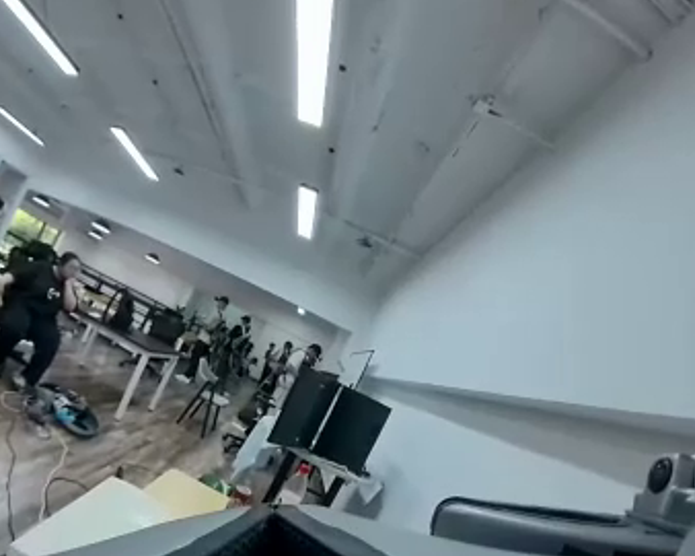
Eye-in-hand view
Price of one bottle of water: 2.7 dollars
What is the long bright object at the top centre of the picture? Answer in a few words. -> A ceiling light
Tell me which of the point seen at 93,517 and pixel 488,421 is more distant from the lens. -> Pixel 488,421.
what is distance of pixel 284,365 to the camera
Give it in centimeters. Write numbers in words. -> Four hundred twenty-three centimetres.
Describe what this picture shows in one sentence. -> A tilted view of a bright indoor workspace with white walls, ceiling lights, tables, dark screen-like panels and several people in the background.
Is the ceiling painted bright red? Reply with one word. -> No
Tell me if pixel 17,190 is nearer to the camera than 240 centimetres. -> No.
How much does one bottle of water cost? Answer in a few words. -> 2.7 dollars
